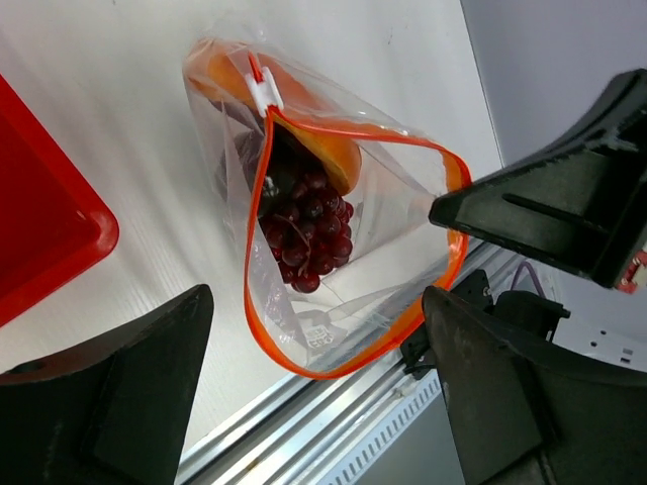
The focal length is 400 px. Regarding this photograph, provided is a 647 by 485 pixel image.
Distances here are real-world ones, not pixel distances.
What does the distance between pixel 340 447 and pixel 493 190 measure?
1.240 ft

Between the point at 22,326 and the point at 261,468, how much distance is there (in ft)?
0.841

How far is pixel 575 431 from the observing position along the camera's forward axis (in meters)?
0.064

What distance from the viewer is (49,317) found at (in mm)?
294

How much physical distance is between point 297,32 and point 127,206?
0.256m

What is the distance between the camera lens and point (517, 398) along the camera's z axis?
83mm

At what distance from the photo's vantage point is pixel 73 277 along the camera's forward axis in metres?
0.242

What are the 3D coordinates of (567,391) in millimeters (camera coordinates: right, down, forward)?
(41, 25, 66)

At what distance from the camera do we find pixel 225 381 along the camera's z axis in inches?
14.84

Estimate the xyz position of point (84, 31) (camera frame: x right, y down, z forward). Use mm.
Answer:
(-189, -169, 306)

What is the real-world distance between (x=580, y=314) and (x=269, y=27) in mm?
741

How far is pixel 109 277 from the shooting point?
12.50 inches

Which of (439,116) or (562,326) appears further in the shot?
(439,116)

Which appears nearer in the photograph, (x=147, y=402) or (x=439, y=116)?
(x=147, y=402)

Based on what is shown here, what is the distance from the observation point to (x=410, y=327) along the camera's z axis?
0.255 m

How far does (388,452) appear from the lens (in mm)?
503
